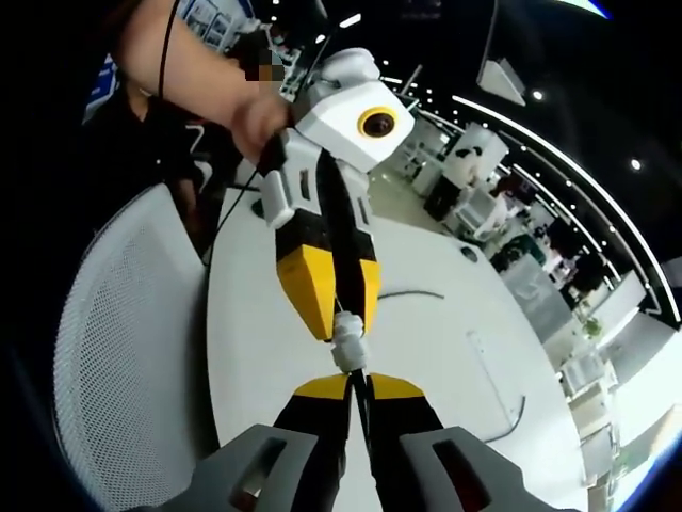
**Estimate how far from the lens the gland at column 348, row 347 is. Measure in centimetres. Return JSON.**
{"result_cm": 10.9}

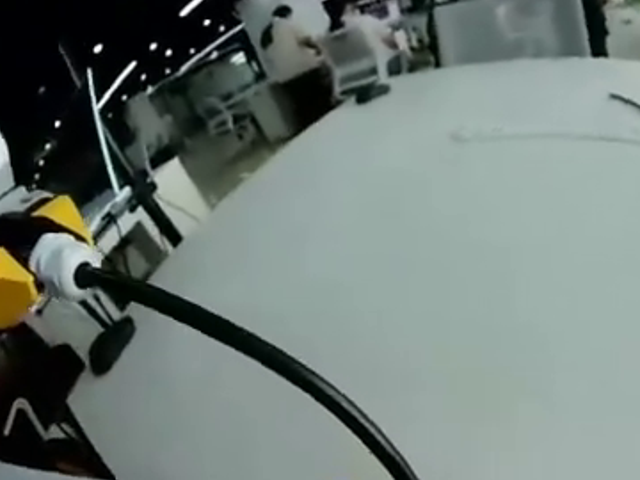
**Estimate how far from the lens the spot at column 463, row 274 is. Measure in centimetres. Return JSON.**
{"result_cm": 28.3}

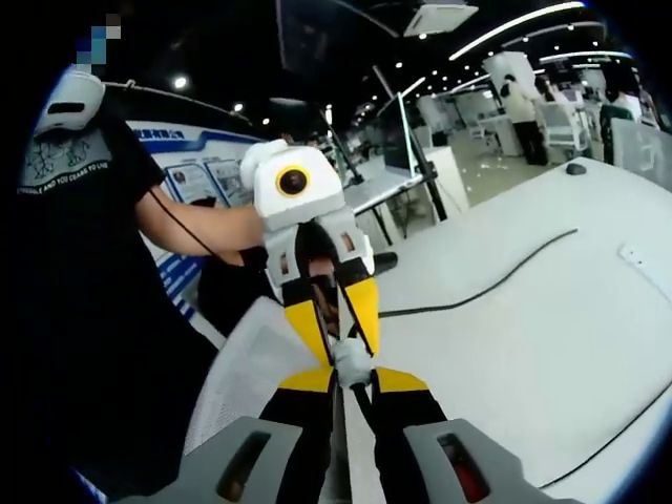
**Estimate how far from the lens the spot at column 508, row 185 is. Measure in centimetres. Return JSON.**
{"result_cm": 207.2}

